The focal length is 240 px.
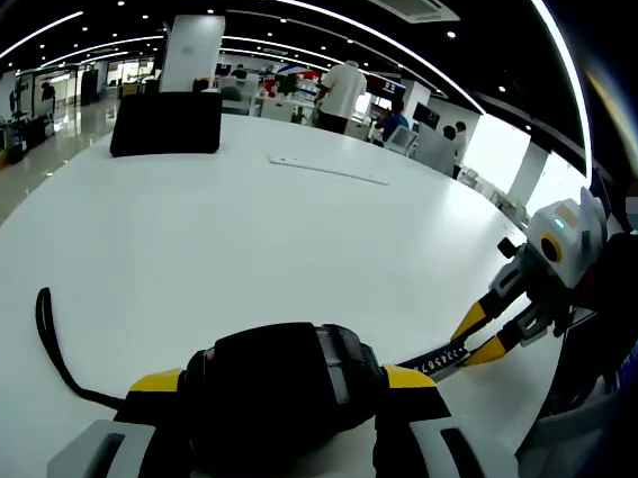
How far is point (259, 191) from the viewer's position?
319 mm

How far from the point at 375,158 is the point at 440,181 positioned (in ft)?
0.962

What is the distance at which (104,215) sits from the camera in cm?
19.4

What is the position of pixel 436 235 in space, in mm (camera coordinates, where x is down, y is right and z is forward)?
(-8, 205, 381)

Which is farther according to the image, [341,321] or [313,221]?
[313,221]

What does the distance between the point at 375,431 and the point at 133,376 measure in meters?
0.164

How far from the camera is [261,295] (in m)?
0.186

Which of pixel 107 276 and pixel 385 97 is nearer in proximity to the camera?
pixel 107 276

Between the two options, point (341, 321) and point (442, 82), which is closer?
point (341, 321)

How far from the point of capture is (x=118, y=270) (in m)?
0.152

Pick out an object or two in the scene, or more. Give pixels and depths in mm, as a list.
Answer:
- black tape measure case (278,418): 57 mm

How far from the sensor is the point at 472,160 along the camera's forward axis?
15.386 feet

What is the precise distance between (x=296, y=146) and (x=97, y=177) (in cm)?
44.1

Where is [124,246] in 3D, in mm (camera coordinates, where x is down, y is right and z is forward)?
(4, -185, 173)

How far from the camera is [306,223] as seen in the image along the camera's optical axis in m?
0.287

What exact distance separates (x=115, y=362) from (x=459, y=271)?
408 millimetres

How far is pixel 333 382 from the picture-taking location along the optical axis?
69 millimetres

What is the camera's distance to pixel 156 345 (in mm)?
121
